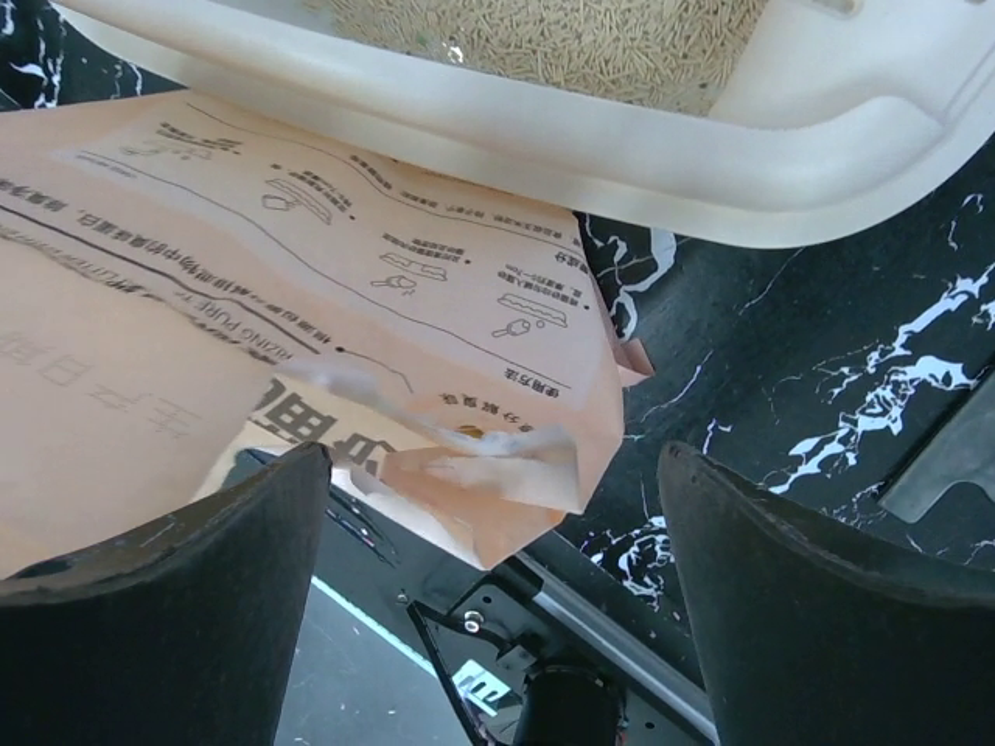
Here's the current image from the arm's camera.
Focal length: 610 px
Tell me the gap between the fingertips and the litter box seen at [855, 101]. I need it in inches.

Measured at the fingertips, my distance to the litter box seen at [855, 101] is 5.6 inches.

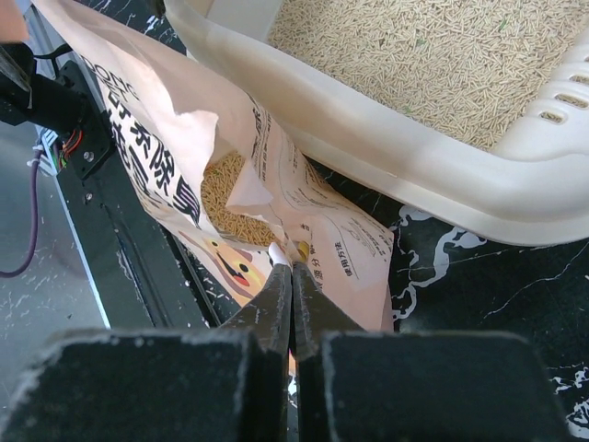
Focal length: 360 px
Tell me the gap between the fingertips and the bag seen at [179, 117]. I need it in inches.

Measured at the fingertips, my distance to the bag seen at [179, 117] is 2.9 inches.

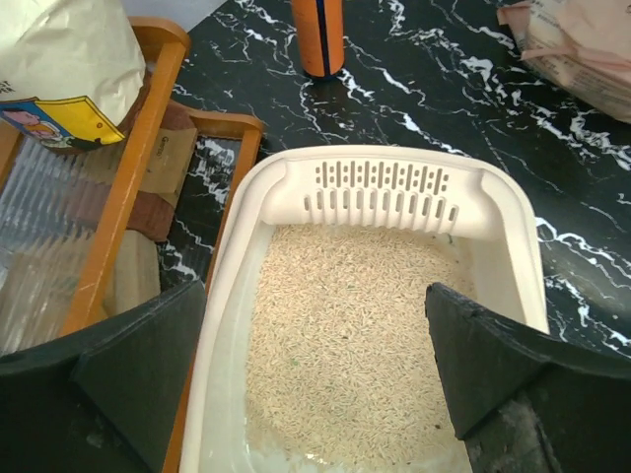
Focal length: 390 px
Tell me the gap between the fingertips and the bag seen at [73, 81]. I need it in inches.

Measured at the fingertips, my distance to the bag seen at [73, 81] is 9.3 inches.

